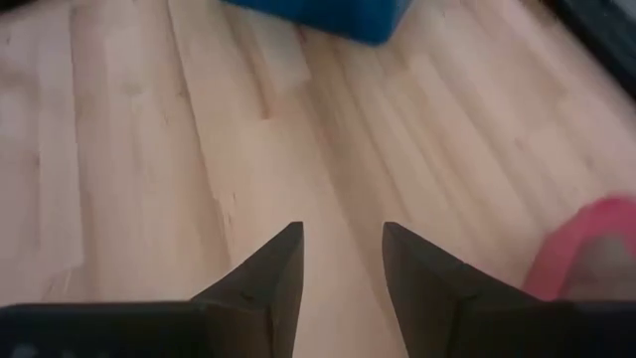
**Question:** How far does the blue bin at (363, 20) sit to either side of the jaws?
**Answer:** right: 3.5 cm

**Question:** Distance from the jaw tips to the blue bin at (363, 20) along the approach axis?
**Answer:** about 25.2 cm

**Question:** In the image, to point at the blue bin at (363, 20), up or down for the end effector?
**Answer:** up

